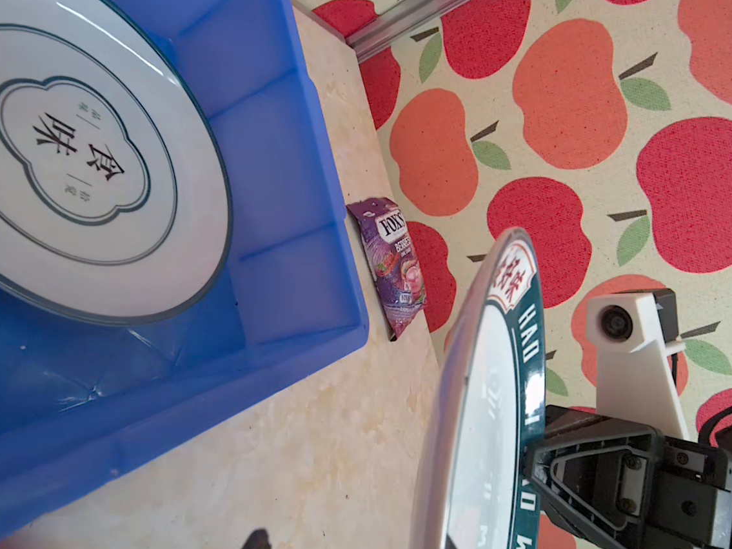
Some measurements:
- est. distance the large white emblem plate at (46, 137) to the blue plastic bin at (274, 122): 13 cm
- the blue plastic bin at (274, 122) depth from viewpoint: 29 cm
- the spot at (262, 310)–the spot at (583, 528) distance: 22 cm
- the spot at (278, 500) camera distance: 30 cm
- measured depth of the spot at (262, 310): 30 cm
- further back: the large white emblem plate at (46, 137) or the spot at (355, 152): The spot at (355, 152)
- distance camera to the spot at (56, 126): 21 cm
- the spot at (583, 528) vs the spot at (547, 99) farther: The spot at (547, 99)
